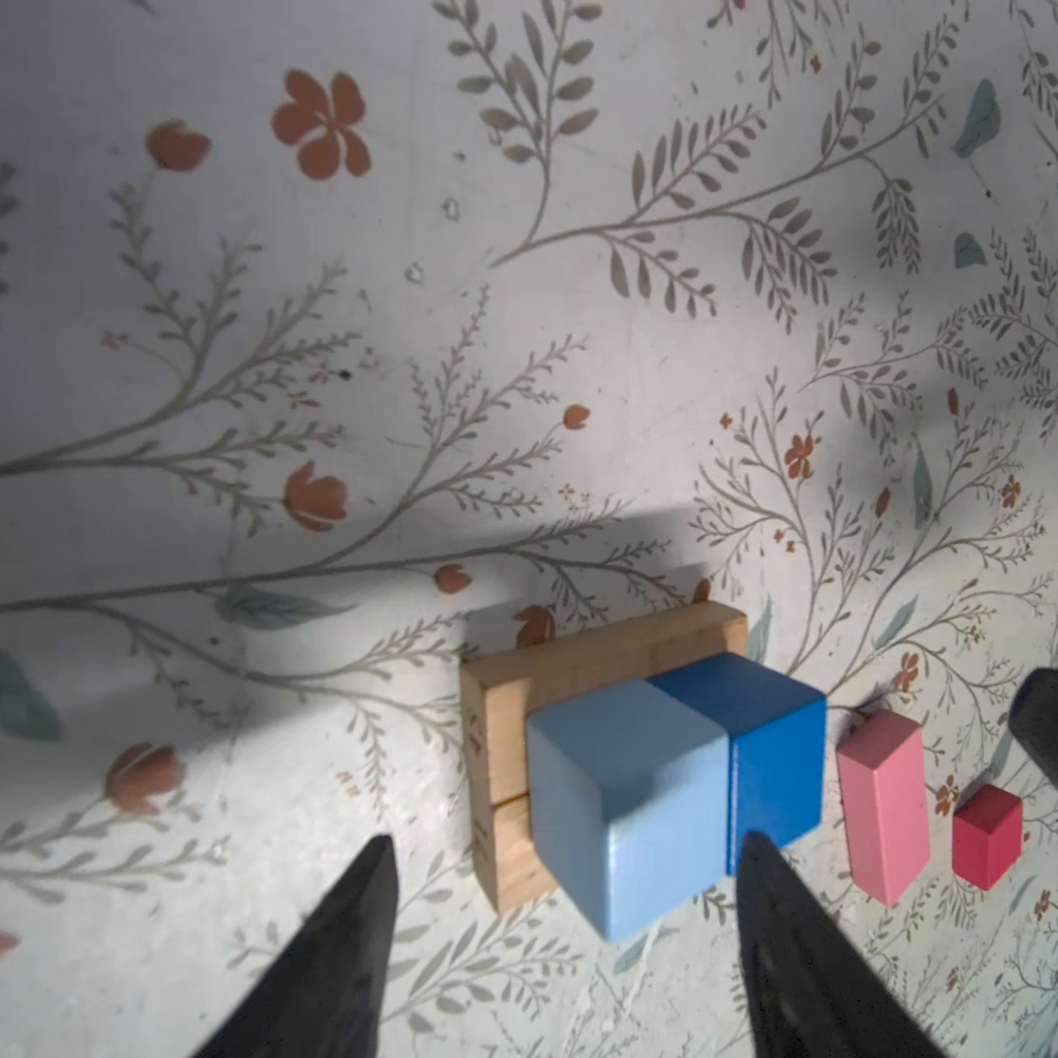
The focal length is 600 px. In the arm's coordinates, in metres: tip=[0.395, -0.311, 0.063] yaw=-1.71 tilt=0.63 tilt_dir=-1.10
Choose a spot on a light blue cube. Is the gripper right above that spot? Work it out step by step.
Light blue cube: pixel (621, 808)
Spot straight below the gripper: (472, 770)
Gap right in the image ≈ 0.013 m
Gap up in the image ≈ 0.005 m, ignoring height (the point only appears below the landing spot because of the viewpoint)
Image right, in the arm's axes = (cos(yaw), sin(yaw)) = (cos(-1.71), sin(-1.71)) = (-0.139, -0.990)
Image up, in the arm's axes = (-sin(yaw), cos(yaw)) = (0.990, -0.139)
Move = gap right * image right + gap up * image up = 0.013 * (-0.139, -0.990) + 0.005 * (0.990, -0.139) = (0.003, -0.014) m
Goal = tip + move = (0.395, -0.311) + (0.003, -0.014) = (0.398, -0.325) m
Distance to move = sqrt(0.003^2 + (-0.014)^2) = 0.014 m
Lined up (within 0.02 m)? 0.014 < 0.02, so yes
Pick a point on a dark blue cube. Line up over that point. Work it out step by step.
Dark blue cube: pixel (773, 741)
Spot straight below the gripper: (472, 770)
Gap right in the image ≈ 0.051 m
Gap up in the image ≈ 0.007 m
Image right, in the arm's axes = (cos(yaw), sin(yaw)) = (cos(-1.71), sin(-1.71)) = (-0.139, -0.990)
Image up, in the arm's axes = (-sin(yaw), cos(yaw)) = (0.990, -0.139)
Move = gap right * image right + gap up * image up = 0.051 * (-0.139, -0.990) + 0.007 * (0.990, -0.139) = (0.000, -0.051) m
Goal = tip + move = (0.395, -0.311) + (0.000, -0.051) = (0.395, -0.362) m
Distance to move = sqrt(0.000^2 + (-0.051)^2) = 0.051 m
Lined up already (within 0.02 m)? 0.051 >= 0.02, so no
